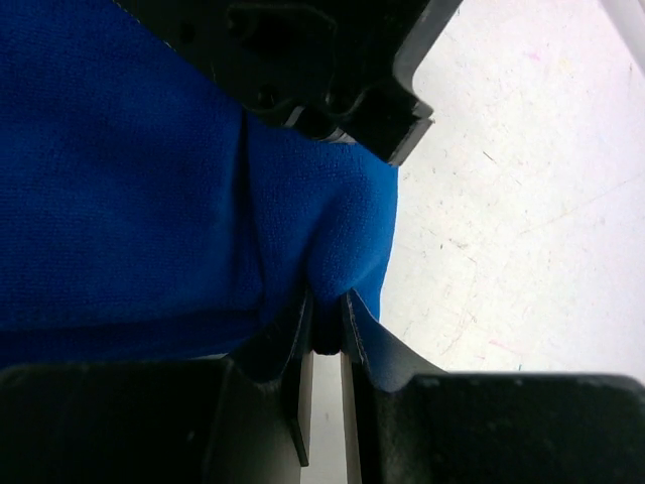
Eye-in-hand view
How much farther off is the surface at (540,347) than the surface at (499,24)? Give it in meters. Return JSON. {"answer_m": 0.039}
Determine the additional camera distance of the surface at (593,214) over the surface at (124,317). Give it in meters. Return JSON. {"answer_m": 0.180}
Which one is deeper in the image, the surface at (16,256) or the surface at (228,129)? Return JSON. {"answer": "surface at (228,129)"}
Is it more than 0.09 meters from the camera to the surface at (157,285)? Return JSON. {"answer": true}
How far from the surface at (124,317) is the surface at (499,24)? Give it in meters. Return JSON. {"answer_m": 0.256}
